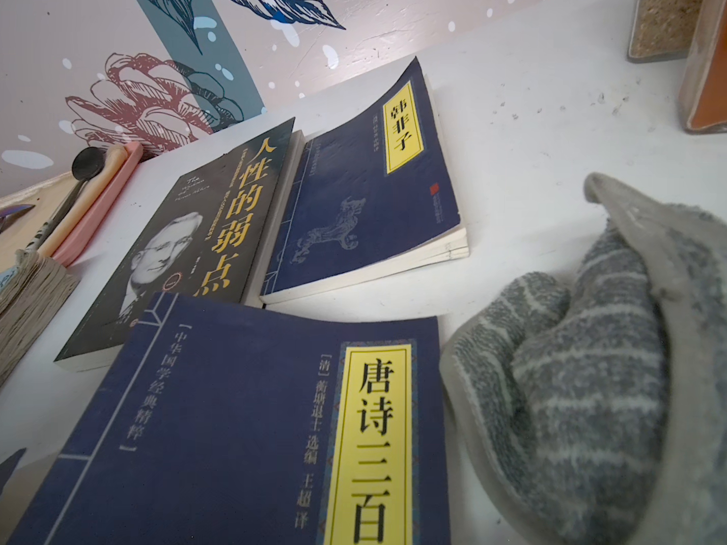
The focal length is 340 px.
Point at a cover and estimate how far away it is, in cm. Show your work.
Position in the image: (250, 467)
Endpoints: (66, 443), (443, 443)
Span in pixels = 443 − 66 = 377 px
Actual span ≈ 11.0 cm
Depth = focal length × actual span / span in pixels = 340 × 11.0 / 377 = 9.9 cm
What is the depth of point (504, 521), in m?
0.09
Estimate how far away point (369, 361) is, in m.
0.13
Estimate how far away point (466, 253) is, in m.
0.16
